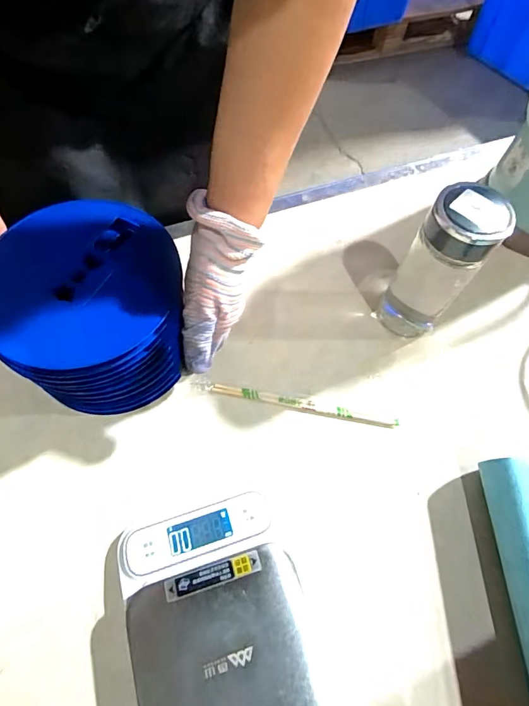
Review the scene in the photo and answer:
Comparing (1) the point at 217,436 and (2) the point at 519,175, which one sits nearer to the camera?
(1) the point at 217,436

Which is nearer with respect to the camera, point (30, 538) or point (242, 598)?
point (242, 598)

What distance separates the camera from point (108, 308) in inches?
13.99

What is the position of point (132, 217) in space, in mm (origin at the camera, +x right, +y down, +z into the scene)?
(-126, -129, 399)

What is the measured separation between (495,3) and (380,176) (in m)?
1.38

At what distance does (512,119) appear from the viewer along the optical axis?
1449 mm

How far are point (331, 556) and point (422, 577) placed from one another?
84 millimetres

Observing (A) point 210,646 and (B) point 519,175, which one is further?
(B) point 519,175

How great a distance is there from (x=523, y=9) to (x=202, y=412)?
1.75 meters

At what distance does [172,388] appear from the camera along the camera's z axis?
447 mm

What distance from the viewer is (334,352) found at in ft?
1.54

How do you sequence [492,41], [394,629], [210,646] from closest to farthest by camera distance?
[210,646] < [394,629] < [492,41]

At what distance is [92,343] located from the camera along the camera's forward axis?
34.1cm

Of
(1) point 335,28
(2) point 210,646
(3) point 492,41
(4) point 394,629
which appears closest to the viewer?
(1) point 335,28

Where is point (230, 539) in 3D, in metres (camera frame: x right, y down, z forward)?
(-0.030, 0.165, 0.371)

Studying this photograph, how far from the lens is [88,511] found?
0.40 meters

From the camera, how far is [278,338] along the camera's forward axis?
0.48 m

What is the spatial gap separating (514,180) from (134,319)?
477 mm

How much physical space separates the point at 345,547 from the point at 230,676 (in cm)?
14.8

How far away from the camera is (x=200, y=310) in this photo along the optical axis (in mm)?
342

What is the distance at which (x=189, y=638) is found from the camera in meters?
0.33

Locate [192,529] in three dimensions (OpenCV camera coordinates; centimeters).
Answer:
(-6.5, 15.9, 37.7)

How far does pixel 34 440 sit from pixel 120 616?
18.5 centimetres
